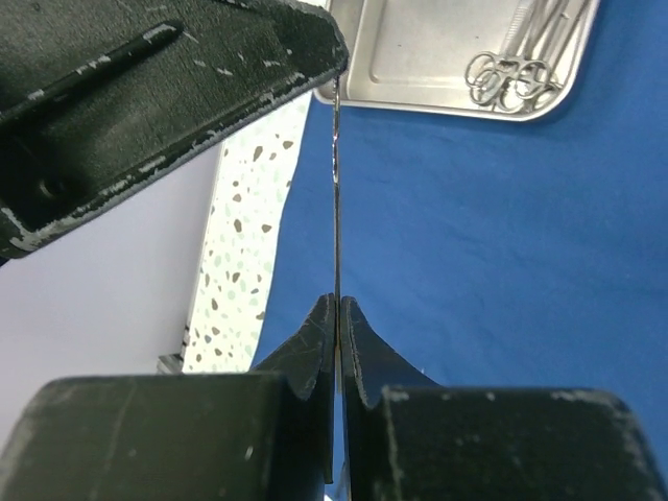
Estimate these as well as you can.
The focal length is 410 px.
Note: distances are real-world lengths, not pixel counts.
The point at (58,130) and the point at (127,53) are 0.023 m apart.
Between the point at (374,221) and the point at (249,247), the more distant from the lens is the point at (249,247).
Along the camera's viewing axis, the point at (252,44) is 0.089 m out.
